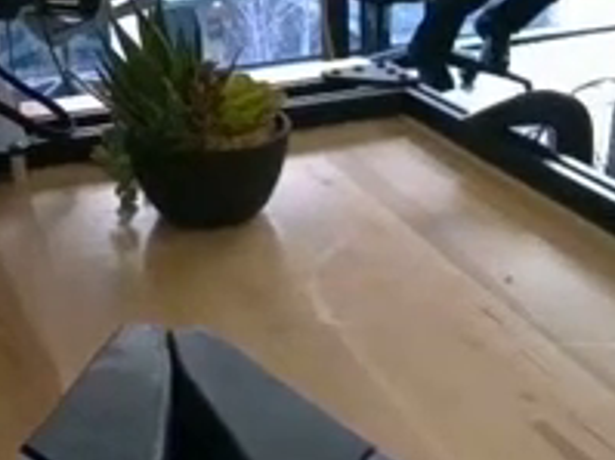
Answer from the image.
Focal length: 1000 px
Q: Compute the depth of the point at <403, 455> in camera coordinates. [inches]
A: It's 16 in away.
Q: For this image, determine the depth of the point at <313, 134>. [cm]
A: Roughly 79 cm from the viewpoint.
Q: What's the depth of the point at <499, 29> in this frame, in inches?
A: Depth: 133 in.
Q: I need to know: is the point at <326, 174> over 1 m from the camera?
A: No.
